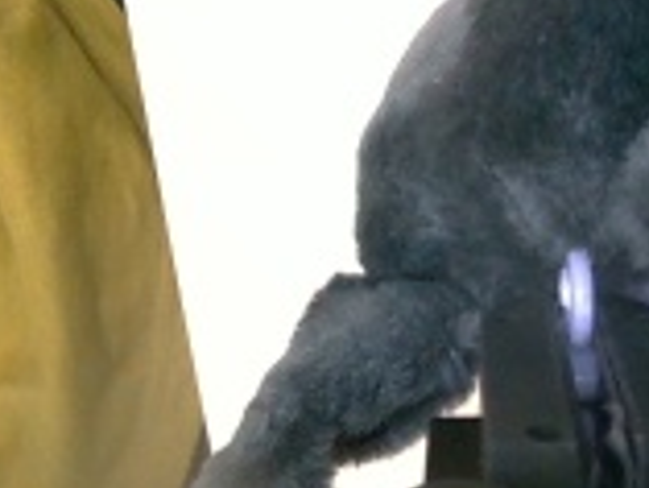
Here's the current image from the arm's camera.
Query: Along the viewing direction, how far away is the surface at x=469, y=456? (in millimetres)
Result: 85 mm
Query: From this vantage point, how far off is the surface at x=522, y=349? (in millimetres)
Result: 90 mm
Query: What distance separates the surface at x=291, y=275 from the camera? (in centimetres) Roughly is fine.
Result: 24 cm
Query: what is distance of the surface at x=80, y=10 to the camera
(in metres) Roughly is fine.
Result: 0.32 m
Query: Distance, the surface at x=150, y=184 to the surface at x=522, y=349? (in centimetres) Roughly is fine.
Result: 23 cm
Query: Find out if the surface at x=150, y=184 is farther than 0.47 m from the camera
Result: no
